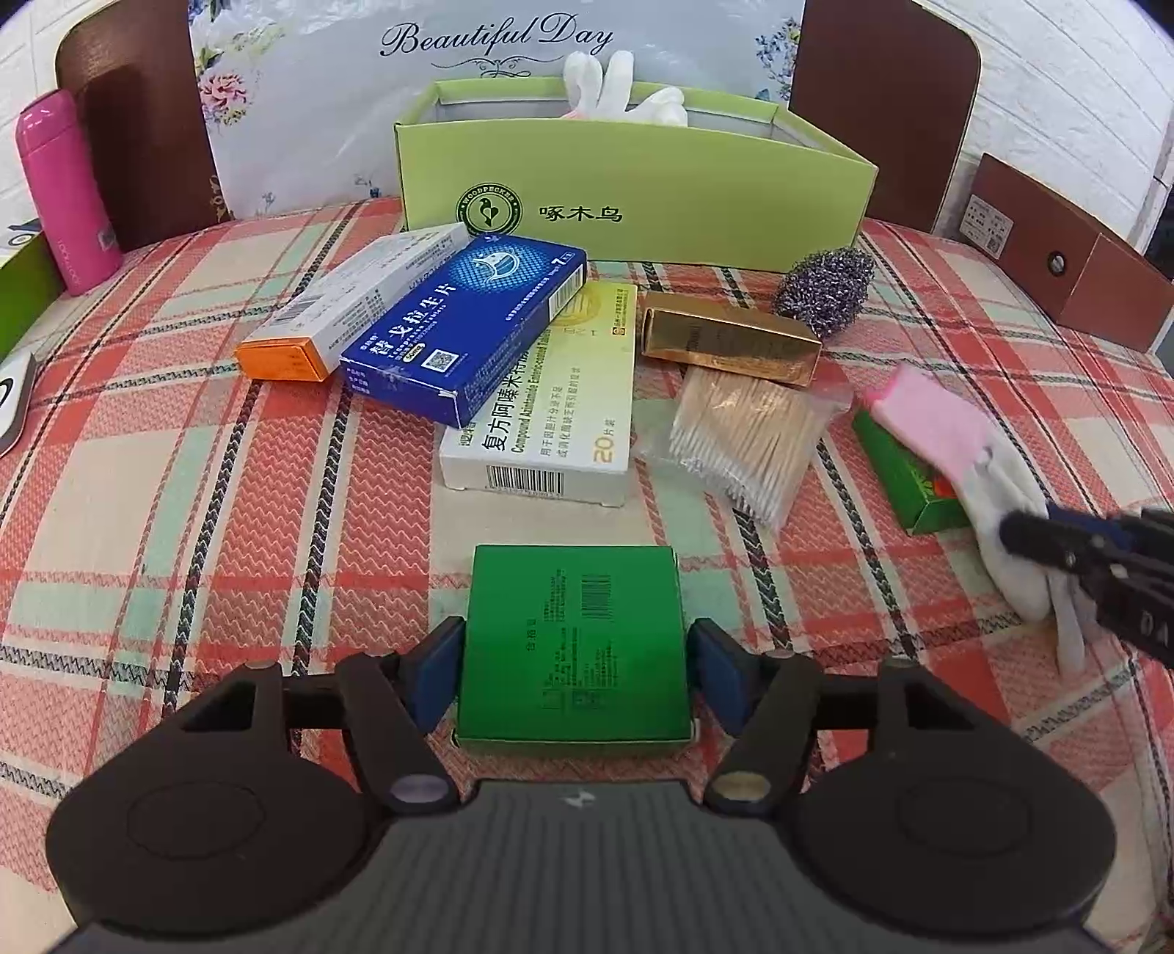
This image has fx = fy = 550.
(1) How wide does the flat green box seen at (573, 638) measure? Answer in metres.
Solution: Around 0.056 m across.
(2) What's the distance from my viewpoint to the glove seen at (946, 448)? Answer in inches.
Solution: It's roughly 7.4 in from the lens.
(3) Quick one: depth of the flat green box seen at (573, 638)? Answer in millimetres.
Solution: About 135 mm from the camera.
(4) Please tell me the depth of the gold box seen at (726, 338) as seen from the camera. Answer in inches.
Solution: Close to 8.8 in.
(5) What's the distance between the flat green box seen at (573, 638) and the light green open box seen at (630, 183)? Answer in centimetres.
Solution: Roughly 24.1 cm in a straight line.
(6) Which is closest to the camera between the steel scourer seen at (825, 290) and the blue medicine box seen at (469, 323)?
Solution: Should be the blue medicine box.
